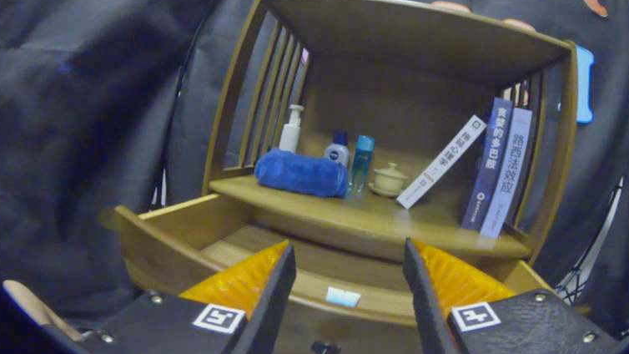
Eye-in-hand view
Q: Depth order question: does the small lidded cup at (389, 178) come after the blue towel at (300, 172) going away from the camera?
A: Yes
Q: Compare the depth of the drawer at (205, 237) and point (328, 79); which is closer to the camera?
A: The drawer at (205, 237)
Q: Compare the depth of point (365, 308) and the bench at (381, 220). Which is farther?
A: The bench at (381, 220)
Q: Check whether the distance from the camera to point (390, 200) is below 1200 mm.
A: Yes
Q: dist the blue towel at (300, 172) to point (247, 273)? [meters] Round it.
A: 0.39 m
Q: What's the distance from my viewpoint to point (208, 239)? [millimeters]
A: 436 mm
